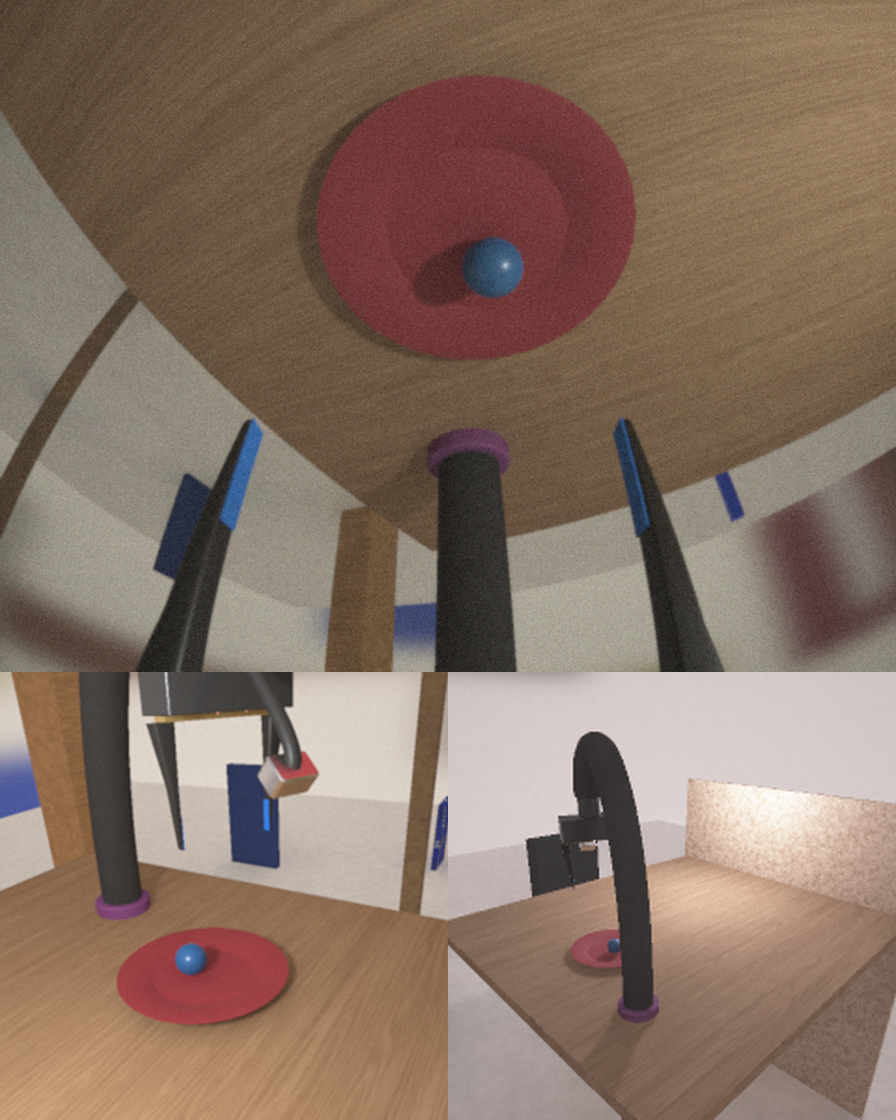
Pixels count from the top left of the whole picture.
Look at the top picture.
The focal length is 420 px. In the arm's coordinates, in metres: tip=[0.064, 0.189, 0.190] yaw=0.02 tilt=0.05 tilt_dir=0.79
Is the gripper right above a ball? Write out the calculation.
Ball: at (491, 268)
Spot straight below the gripper: (437, 191)
Error right in the picture: about 0.032 m
Error up in the picture: about -0.036 m
Picture right, in the arm's axes = (cos(yaw), sin(yaw)) = (cos(0.02), sin(0.02)) = (1.000, 0.020)
Picture up, in the arm's axes = (-sin(yaw), cos(yaw)) = (-0.020, 1.000)
Move = error right * picture right + error up * picture up = 0.032 * (1.000, 0.020) + (-0.036) * (-0.020, 1.000) = (0.033, -0.035) m
Target = tip + move = (0.064, 0.189) + (0.033, -0.035) = (0.097, 0.154) m
Length of the move = sqrt(0.033^2 + (-0.035)^2) = 0.048 m
Lined up (within 0.02 m)? 0.048 >= 0.02, so no
